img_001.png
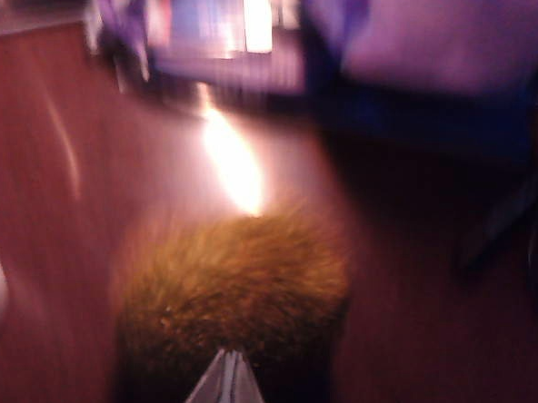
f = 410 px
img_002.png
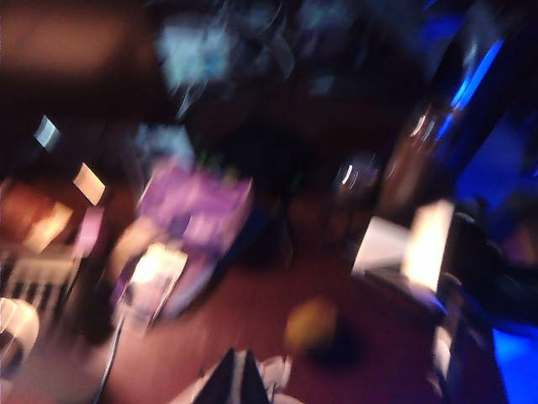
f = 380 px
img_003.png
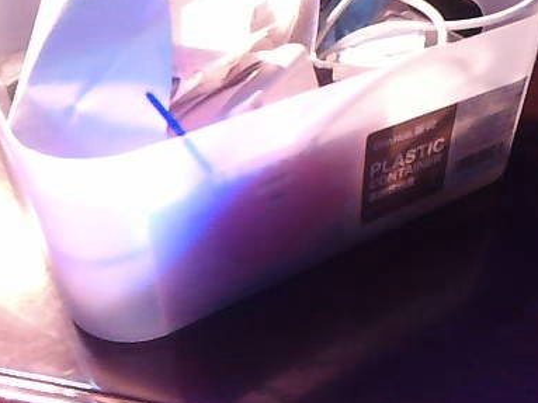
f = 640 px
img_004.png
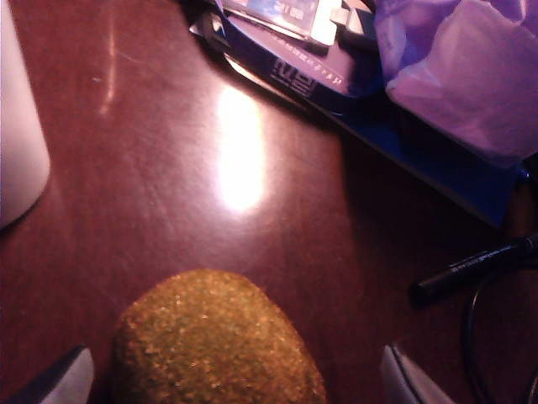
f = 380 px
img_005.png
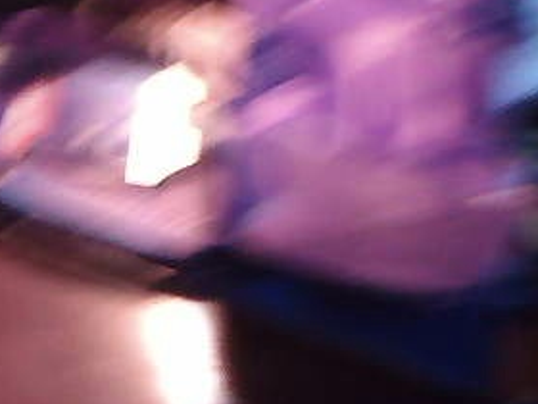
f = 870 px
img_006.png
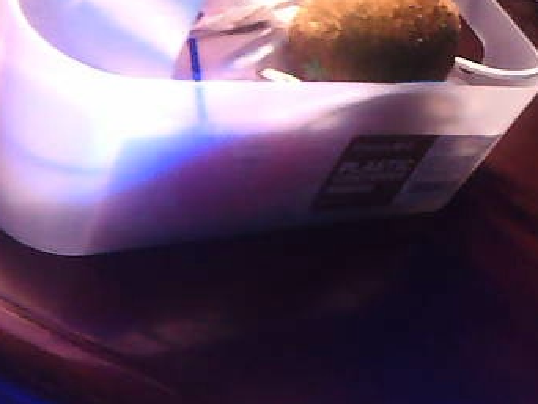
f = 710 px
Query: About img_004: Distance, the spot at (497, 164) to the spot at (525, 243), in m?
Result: 0.051m
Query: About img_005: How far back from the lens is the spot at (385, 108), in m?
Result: 0.296m
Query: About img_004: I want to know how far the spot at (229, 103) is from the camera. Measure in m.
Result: 0.210m
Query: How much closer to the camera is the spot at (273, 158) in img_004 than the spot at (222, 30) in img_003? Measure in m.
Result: 0.066m
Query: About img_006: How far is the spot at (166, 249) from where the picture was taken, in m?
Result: 0.277m
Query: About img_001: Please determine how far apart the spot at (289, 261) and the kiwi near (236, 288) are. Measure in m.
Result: 0.024m
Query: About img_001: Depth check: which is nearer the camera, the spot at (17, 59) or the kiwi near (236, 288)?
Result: The kiwi near (236, 288)
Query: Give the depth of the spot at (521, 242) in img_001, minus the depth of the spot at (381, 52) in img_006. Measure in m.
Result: -0.074m
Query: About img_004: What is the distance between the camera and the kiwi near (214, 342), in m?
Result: 0.104m
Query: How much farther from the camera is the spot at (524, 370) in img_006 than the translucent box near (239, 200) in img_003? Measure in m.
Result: 0.085m
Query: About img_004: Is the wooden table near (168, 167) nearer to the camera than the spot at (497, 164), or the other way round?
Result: The wooden table near (168, 167)
